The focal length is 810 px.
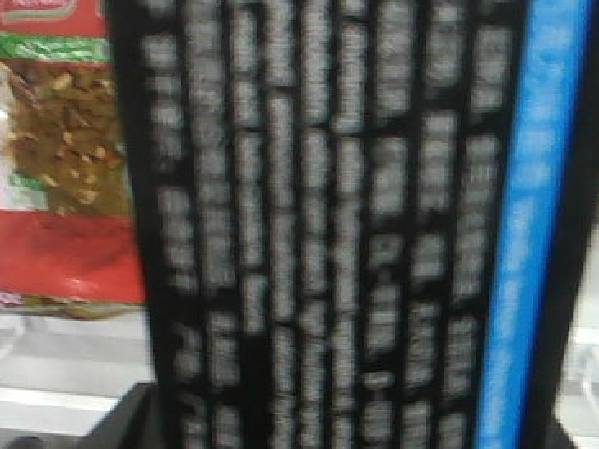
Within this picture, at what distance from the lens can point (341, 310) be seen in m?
0.058

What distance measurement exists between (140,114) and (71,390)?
0.645 m

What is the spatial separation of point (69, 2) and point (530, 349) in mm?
433

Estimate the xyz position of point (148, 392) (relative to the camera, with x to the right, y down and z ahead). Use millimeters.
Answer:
(-19, 22, 105)

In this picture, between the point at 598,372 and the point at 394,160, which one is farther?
the point at 598,372

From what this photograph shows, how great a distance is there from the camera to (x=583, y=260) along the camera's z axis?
6.0cm

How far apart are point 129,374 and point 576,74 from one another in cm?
63.1

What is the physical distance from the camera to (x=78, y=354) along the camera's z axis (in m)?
0.650

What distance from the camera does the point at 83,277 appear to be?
1.664 ft

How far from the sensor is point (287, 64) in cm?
5.3

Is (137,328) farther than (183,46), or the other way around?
(137,328)

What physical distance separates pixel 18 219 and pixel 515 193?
18.67 inches

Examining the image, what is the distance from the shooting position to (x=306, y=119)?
0.176ft

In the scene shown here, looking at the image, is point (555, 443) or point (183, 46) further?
point (555, 443)

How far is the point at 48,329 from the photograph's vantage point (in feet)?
2.011

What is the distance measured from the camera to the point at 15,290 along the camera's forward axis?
0.514 metres

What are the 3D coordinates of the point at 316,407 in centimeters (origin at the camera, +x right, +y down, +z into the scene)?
(0.1, 1.4, 6.1)

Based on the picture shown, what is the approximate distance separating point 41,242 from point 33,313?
6.9cm

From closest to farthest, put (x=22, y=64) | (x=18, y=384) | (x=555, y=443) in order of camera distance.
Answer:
(x=555, y=443) < (x=22, y=64) < (x=18, y=384)

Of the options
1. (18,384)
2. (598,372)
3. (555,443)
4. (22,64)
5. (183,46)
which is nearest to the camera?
(183,46)

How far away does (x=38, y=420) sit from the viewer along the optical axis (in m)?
0.651

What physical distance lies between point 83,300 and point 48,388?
0.589 feet

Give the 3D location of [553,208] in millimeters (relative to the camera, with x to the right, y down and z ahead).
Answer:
(18, -1, 56)
